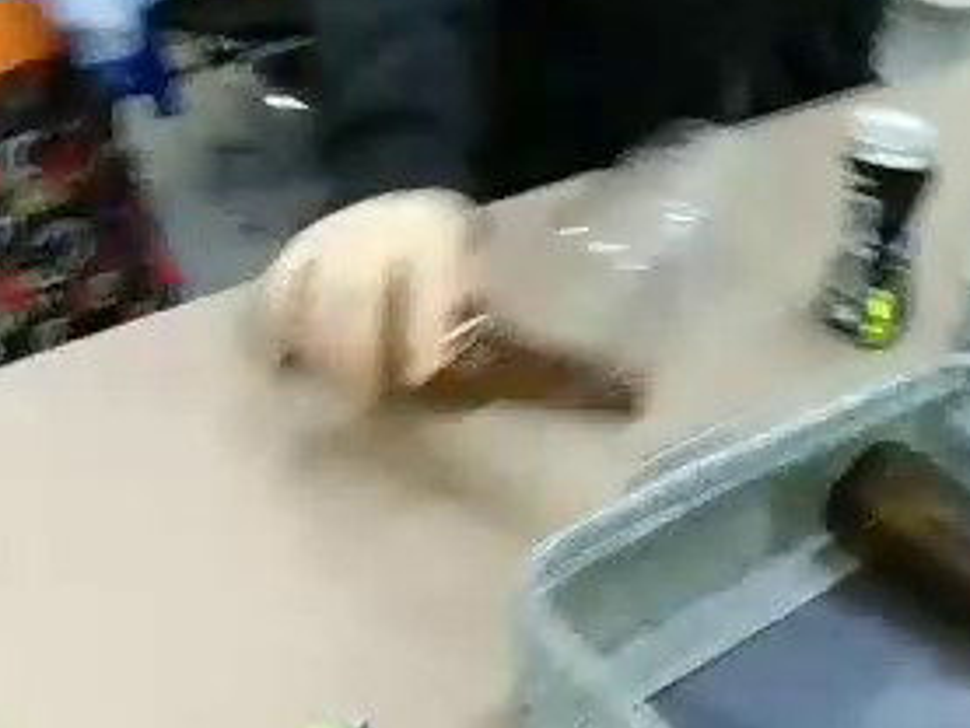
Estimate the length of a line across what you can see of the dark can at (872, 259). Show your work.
Actual size ≈ 13.3 cm
Edge pixels: (857, 340), (901, 113)
Apparent size = √((901 − 857)² + (340 − 113)²) = 231 px
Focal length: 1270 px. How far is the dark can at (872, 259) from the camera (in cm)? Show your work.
Depth = focal length × actual size ÷ apparent size = 1270 × 13.3 ÷ 231 = 73.1 cm
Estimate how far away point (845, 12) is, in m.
1.042
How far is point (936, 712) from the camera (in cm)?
50.3
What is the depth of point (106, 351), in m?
0.637
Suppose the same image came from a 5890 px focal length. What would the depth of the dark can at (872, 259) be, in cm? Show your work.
Depth = focal length × actual size ÷ apparent size = 5890 × 13.3 ÷ 231 = 339.1 cm
